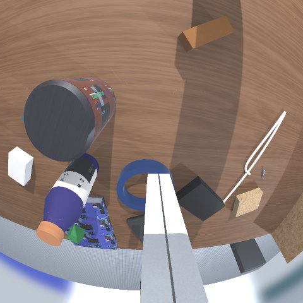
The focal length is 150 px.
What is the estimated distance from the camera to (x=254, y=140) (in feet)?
0.810

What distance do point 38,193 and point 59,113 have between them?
28.6 centimetres

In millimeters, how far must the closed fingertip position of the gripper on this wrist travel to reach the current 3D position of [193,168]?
169

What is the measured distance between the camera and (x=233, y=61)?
185 millimetres

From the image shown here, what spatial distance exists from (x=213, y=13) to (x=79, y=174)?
0.306 m

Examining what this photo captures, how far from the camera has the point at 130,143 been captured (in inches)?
9.36

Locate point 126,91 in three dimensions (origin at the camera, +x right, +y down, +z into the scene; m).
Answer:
(-0.034, -0.083, 0.202)

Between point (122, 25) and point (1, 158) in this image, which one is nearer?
point (122, 25)

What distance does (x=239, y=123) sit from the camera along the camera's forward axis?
23.1 centimetres

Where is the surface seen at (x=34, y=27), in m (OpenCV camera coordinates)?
(-0.181, -0.199, 0.136)

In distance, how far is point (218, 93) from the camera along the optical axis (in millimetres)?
208

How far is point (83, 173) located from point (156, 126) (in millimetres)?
125

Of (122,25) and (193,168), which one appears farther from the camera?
(193,168)

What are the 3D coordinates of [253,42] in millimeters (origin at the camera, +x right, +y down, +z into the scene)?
(168, -175, 168)

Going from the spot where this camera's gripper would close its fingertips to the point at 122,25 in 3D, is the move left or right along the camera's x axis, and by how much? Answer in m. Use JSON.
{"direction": "left", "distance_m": 0.041}

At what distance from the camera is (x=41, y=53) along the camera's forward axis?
161 mm

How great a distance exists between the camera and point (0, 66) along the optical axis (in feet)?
0.497

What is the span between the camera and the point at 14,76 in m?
0.167

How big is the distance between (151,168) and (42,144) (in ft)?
0.510

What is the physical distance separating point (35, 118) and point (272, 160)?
0.406 metres

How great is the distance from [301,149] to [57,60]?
1.801ft

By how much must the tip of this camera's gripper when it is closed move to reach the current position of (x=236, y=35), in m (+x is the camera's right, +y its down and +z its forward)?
(0.130, -0.199, 0.054)

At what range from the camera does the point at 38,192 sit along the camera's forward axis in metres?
0.278
